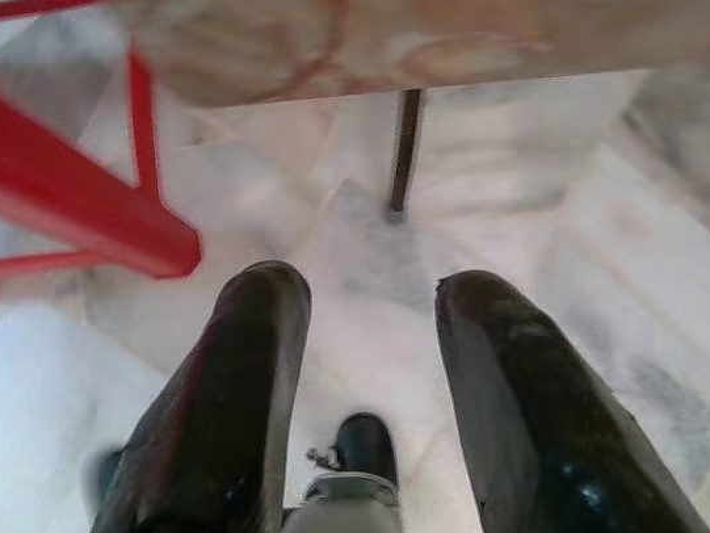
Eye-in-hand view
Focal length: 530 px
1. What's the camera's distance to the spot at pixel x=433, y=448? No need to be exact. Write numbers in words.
sixty-four centimetres
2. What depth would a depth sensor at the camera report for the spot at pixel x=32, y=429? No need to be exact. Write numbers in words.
sixty-seven centimetres
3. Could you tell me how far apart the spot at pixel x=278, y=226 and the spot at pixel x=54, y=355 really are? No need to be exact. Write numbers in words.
thirty-four centimetres
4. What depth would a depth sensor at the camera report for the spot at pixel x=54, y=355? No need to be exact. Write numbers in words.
sixty-eight centimetres
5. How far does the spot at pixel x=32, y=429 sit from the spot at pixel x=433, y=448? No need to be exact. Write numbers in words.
fifty-one centimetres
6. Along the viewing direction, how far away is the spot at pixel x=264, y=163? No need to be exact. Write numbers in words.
seventy-one centimetres
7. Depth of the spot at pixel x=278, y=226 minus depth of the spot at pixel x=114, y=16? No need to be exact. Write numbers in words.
thirty-six centimetres
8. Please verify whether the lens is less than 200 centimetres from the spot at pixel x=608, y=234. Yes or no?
yes
